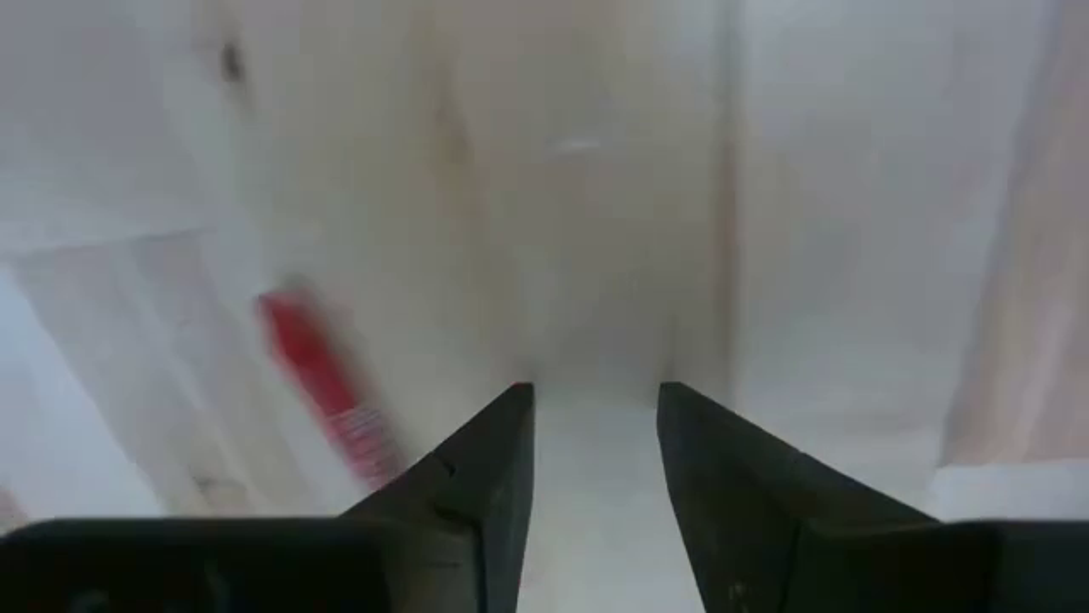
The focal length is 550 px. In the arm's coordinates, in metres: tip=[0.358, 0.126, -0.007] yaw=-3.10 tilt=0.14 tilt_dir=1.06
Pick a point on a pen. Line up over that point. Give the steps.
Pen: at (325, 401)
Spot straight below the gripper: (597, 392)
Gap right in the image ≈ -0.056 m
Gap up in the image ≈ -0.004 m
Image right, in the arm's axes = (cos(yaw), sin(yaw)) = (cos(-3.10), sin(-3.10)) = (-0.999, -0.042)
Image up, in the arm's axes = (-sin(yaw), cos(yaw)) = (0.042, -0.999)
Move = gap right × image right + gap up × image up = -0.056 × (-0.999, -0.042) + (-0.004) × (0.042, -0.999) = (0.056, 0.006) m
Goal = tip + move = (0.358, 0.126) + (0.056, 0.006) = (0.414, 0.132) m
Distance to move = √(0.056² + 0.006²) = 0.056 m
Already lined up (within 0.02 m)? 0.056 ≥ 0.02, so no
